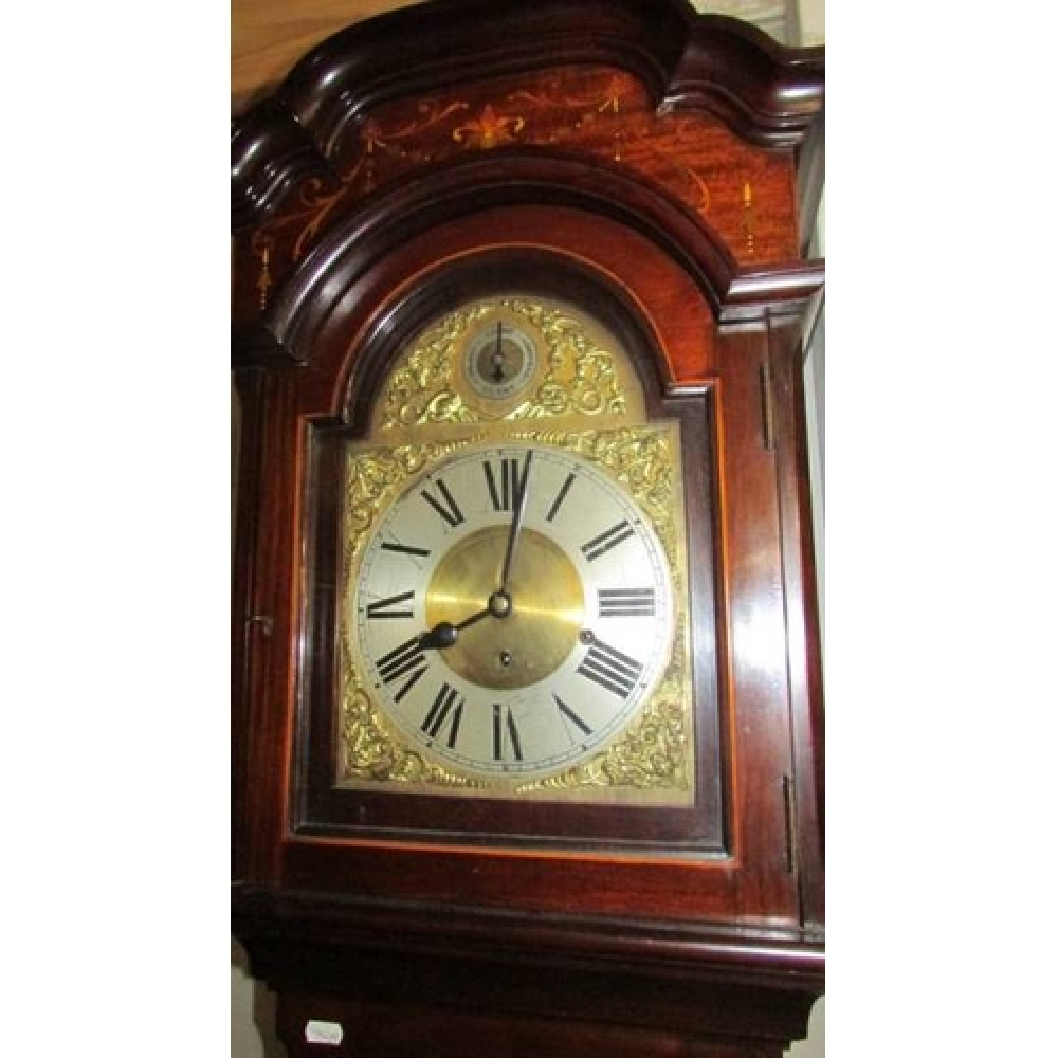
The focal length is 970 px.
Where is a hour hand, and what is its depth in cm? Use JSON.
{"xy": [451, 631], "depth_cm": 83.0}
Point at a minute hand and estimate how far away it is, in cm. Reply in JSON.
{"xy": [515, 521], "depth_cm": 83.7}
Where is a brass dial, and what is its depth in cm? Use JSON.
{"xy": [513, 608], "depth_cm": 82.4}
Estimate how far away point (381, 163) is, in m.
0.887
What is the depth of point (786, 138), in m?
0.803
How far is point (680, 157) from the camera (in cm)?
82.3
